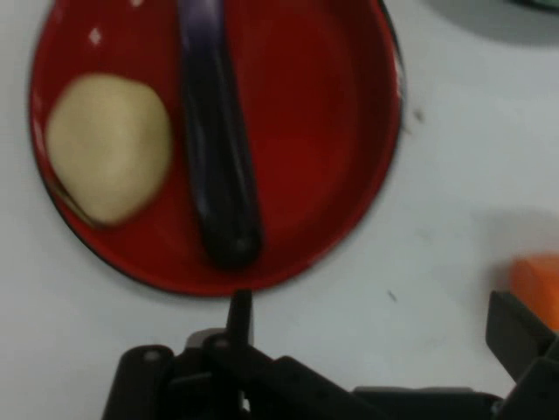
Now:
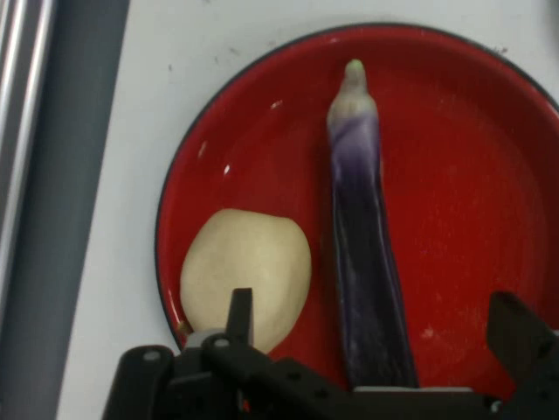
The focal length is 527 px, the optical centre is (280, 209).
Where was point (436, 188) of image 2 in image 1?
[279, 59]
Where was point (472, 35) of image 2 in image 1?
out of view
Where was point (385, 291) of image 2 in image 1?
[228, 144]
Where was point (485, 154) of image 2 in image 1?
[318, 26]
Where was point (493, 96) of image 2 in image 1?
out of view
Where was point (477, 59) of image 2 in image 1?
out of view
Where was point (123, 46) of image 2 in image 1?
out of view
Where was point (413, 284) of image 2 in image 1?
[261, 145]
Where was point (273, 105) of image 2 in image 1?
out of view
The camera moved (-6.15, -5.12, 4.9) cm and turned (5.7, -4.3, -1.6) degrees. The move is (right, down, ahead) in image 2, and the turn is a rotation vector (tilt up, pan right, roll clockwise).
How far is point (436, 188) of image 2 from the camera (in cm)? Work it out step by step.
In image 1: (279, 59)
Lens distortion: small
With the camera's turn undone = (279, 59) rotated by (-5.7, 4.3, 1.6) degrees = (322, 115)
Disparity in x = 322 - 436 = -114 px
Pixels from centre = 322 - 280 = 42 px
Depth = (focal length · move right - pixels from centre · move ahead) / disparity = (527 · (-6.15) - 42 · 4.9) / (-114) = (-3241.05 - 205.8) / (-114) = -3446.85 / (-114) = 30.2 cm
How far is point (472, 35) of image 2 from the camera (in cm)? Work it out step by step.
In image 1: out of view, so can't triangulate
Estimated depth ≈ 30.6 cm
